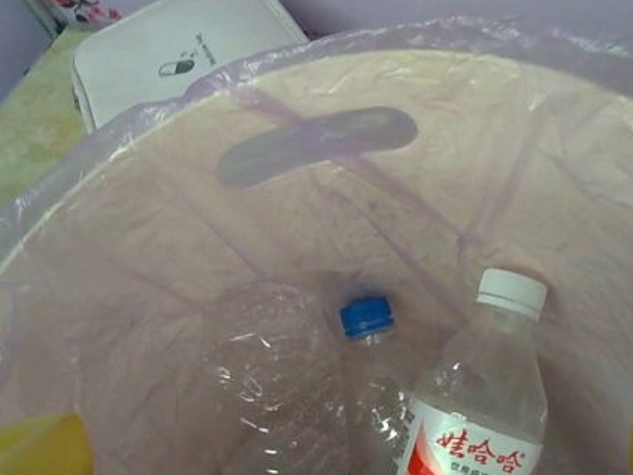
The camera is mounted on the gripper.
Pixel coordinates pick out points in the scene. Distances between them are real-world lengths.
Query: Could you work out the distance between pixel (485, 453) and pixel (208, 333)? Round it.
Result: 14 cm
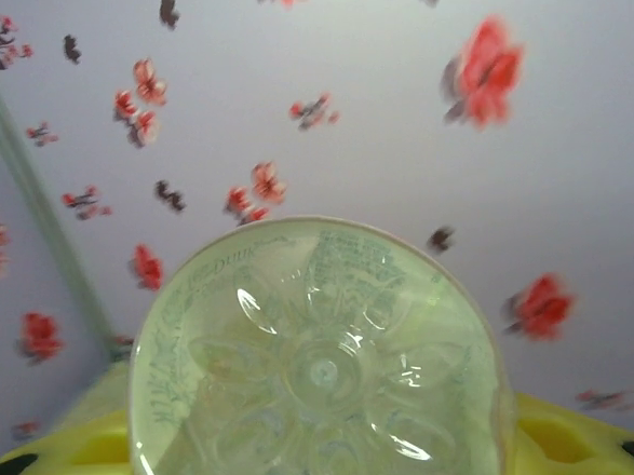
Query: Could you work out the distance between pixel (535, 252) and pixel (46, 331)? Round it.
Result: 95 cm
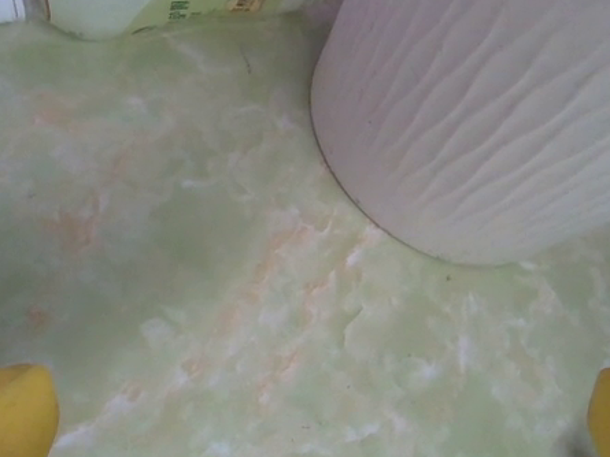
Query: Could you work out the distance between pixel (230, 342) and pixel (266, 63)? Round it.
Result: 20 cm
